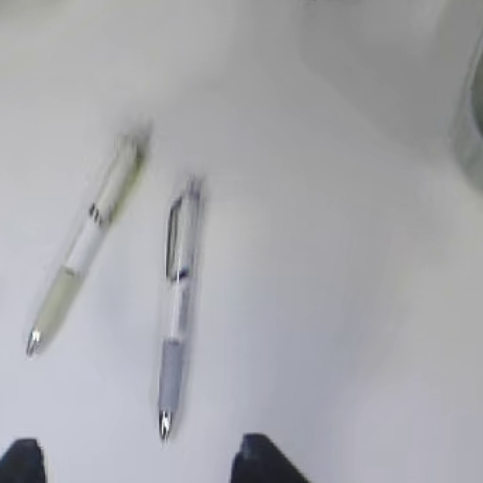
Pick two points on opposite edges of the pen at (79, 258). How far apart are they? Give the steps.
True size ~ 14.3 cm
Endpoints: (33, 354), (142, 129)
Size in pixels = sqrt((142 - 33)**2 + (354 - 129)**2) = 250 px
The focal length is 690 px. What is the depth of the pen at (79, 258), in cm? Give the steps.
Distance = focal length * true size / size in pixels = 690 * 14.3 / 250 = 39.5 cm
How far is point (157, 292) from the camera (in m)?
0.381
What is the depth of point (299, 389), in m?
0.359
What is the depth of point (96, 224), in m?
0.385
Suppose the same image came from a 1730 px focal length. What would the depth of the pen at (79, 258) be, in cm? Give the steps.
Distance = focal length * true size / size in pixels = 1730 * 14.3 / 250 = 99.0 cm
